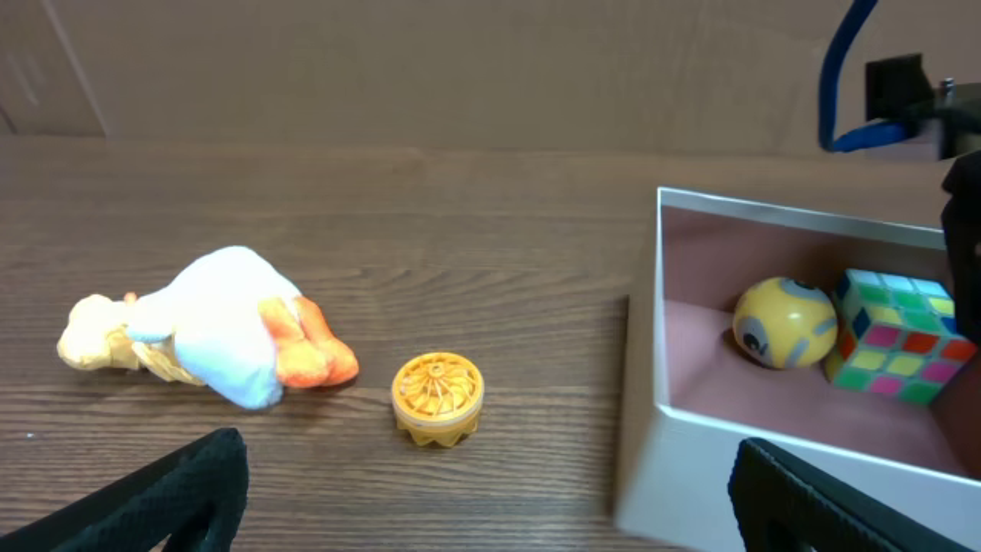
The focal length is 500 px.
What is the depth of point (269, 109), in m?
0.571
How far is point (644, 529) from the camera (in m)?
0.237
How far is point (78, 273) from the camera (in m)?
0.381
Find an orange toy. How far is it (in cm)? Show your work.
Position in the image: (437, 385)
Endpoints: (393, 399), (482, 399)
Apparent size = 482 - 393 = 89 px
Real size: about 4.8 cm
Distance = focal length * real size / apparent size = 500 * 4.8 / 89 = 27.0 cm
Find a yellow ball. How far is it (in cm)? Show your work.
Position in the image: (785, 321)
Endpoints: (775, 366), (797, 280)
Apparent size = sqrt((797 - 775)^2 + (366 - 280)^2) = 89 px
Real size: about 5.6 cm
Distance = focal length * real size / apparent size = 500 * 5.6 / 89 = 31.5 cm
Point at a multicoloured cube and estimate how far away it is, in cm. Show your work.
Position in the image: (900, 353)
Endpoints: (891, 394), (911, 278)
Apparent size = sqrt((911 - 891)^2 + (394 - 278)^2) = 118 px
Real size: about 7.4 cm
Distance = focal length * real size / apparent size = 500 * 7.4 / 118 = 31.4 cm
